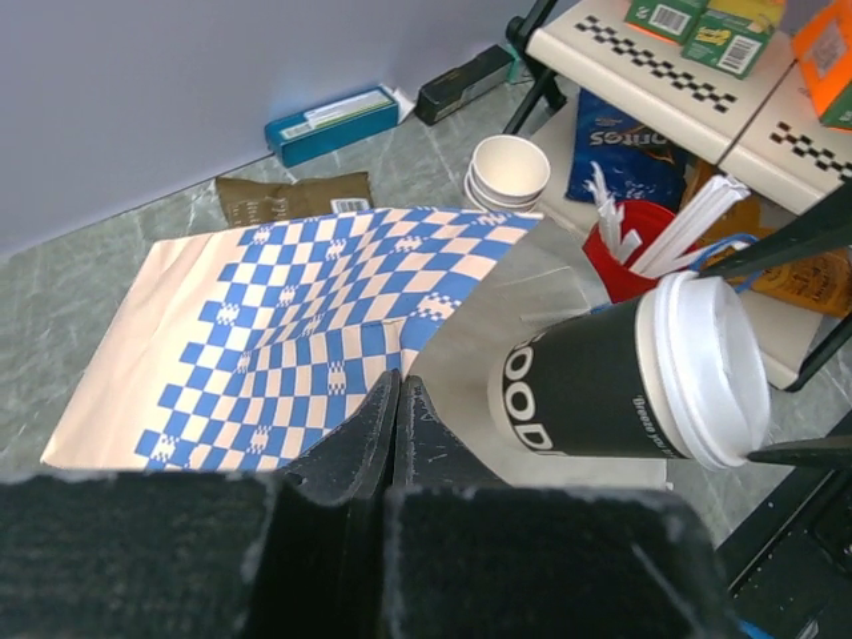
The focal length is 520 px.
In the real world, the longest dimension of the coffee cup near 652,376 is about 120 millimetres.
